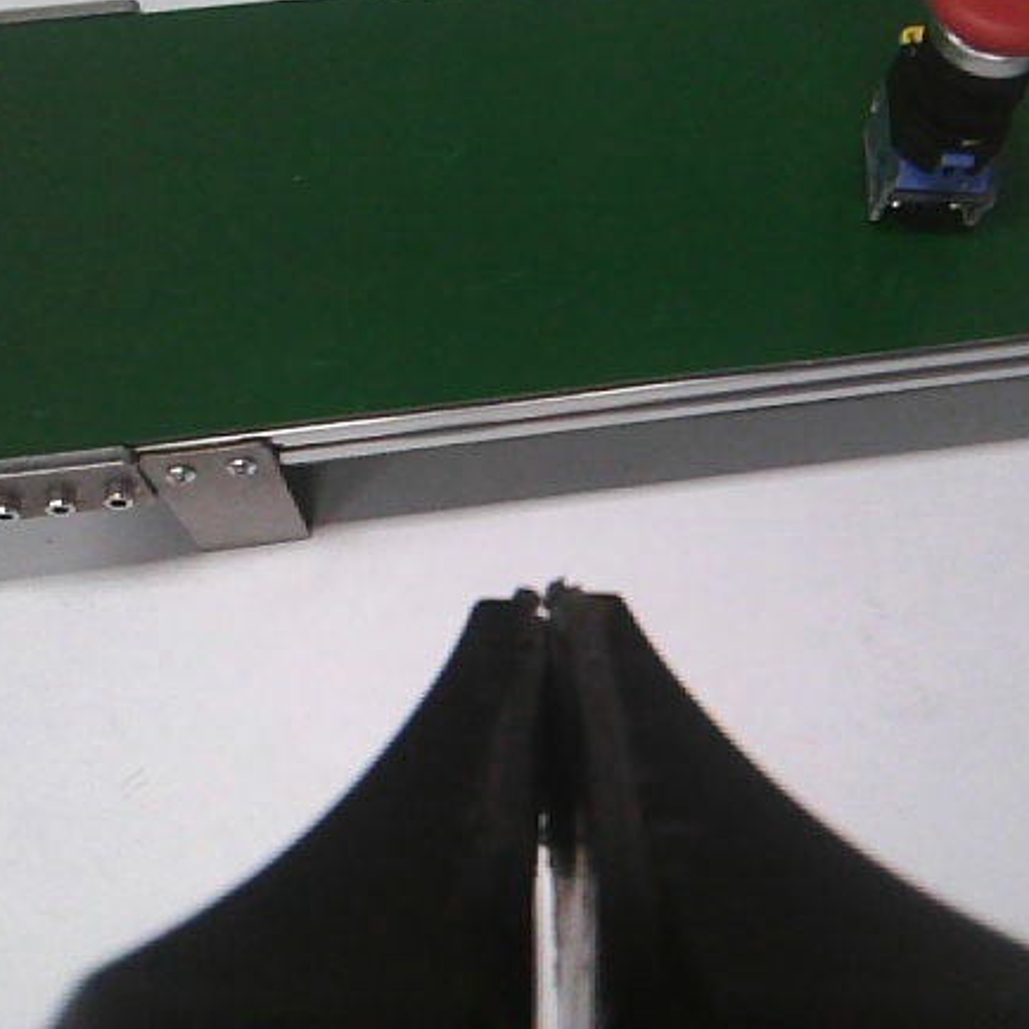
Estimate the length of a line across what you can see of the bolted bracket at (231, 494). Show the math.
Actual size ~ 3.5 cm
Edges: (161, 501), (291, 489)
Apparent size = sqrt((291 - 161)**2 + (501 - 489)**2) = 131 px
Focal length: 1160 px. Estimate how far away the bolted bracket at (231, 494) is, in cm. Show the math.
Distance = focal length * actual size / apparent size = 1160 * 3.5 / 131 = 31.0 cm
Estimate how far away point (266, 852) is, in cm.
32.0
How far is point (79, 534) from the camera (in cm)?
36.1
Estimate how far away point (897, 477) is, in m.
0.37
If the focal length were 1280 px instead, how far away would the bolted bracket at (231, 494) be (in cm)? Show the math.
Distance = focal length * actual size / apparent size = 1280 * 3.5 / 131 = 34.2 cm
